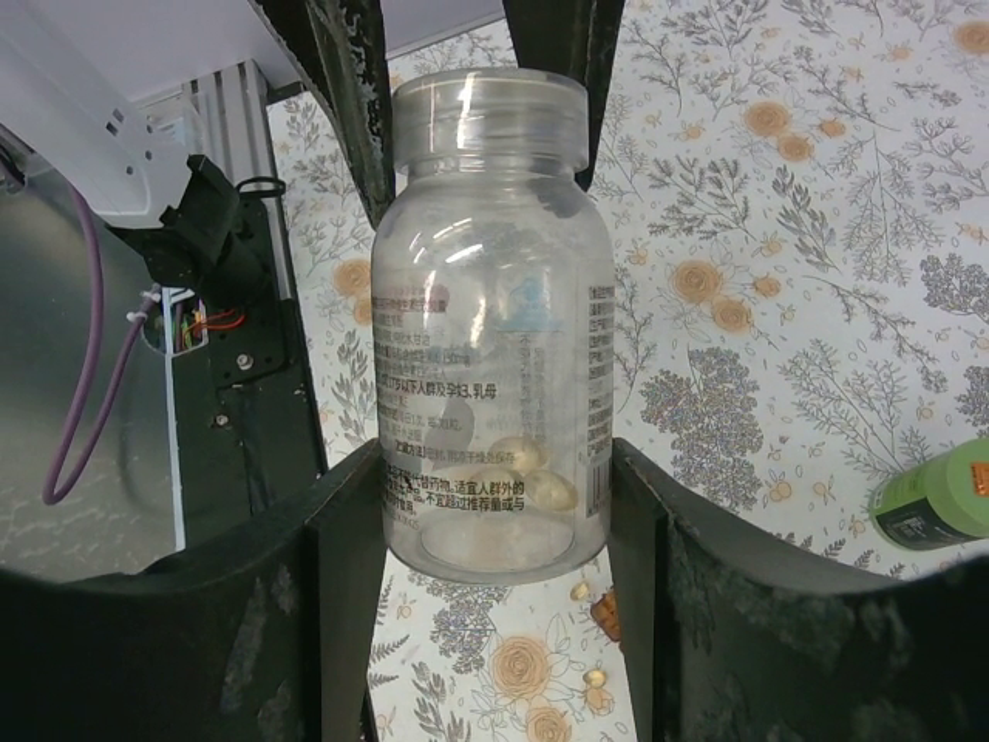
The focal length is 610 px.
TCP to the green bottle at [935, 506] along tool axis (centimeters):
7.7
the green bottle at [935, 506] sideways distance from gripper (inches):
9.6 right
